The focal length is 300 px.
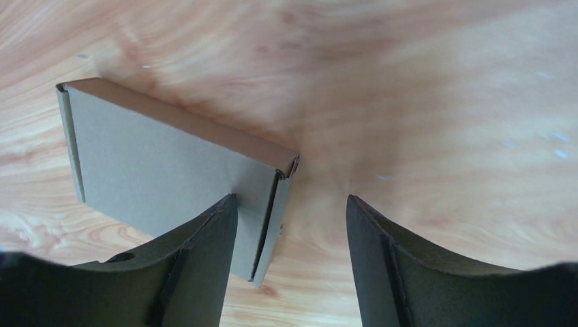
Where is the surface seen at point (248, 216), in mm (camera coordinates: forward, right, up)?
(151, -24, -26)

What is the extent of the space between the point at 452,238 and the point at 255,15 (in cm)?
14.1

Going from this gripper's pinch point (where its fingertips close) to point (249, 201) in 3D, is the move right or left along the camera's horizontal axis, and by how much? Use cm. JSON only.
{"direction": "left", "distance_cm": 2.1}

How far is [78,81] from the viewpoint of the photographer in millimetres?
163

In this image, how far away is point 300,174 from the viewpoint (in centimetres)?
15.9

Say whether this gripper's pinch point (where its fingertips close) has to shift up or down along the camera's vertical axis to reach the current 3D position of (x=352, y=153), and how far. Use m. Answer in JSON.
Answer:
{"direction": "up", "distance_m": 0.024}

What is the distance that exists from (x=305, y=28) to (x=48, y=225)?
1.015ft

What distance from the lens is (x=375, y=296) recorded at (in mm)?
96

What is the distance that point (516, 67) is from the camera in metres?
0.107

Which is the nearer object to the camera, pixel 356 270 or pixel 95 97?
pixel 356 270

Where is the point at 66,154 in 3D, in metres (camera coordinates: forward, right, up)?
(0.220, -0.172, 0.009)

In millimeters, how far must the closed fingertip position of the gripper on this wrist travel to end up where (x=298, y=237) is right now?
40

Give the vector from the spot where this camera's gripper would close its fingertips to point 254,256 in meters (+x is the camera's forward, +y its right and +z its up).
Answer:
(0.014, -0.021, -0.033)

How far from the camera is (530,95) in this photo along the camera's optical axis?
0.358ft

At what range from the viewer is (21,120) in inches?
8.67

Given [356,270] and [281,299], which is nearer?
[356,270]

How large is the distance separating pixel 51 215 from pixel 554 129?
36.7cm

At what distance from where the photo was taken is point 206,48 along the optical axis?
0.144m

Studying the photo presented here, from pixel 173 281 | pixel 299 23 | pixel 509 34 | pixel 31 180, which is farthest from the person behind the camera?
pixel 31 180

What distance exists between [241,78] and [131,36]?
0.067 metres

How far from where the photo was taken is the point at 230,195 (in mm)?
140

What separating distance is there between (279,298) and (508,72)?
0.189 metres

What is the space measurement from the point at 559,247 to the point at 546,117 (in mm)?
63

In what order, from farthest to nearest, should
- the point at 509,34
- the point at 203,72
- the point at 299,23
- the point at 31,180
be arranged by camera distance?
the point at 31,180 > the point at 203,72 > the point at 299,23 > the point at 509,34

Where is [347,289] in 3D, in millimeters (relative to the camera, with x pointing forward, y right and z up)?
(185, 34, -78)

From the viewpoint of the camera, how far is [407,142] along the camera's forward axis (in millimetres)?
132

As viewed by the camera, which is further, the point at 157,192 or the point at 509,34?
the point at 157,192
